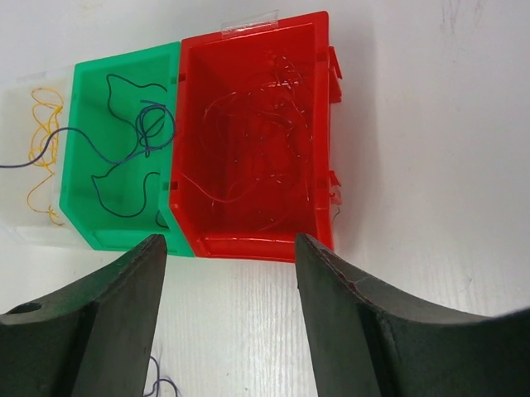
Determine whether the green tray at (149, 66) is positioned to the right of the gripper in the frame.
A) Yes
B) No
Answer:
B)
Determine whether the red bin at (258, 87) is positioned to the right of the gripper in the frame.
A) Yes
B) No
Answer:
A)
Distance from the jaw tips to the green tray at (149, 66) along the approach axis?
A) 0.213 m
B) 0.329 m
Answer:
A)
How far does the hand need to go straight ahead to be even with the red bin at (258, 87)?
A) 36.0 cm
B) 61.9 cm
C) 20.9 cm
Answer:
C)
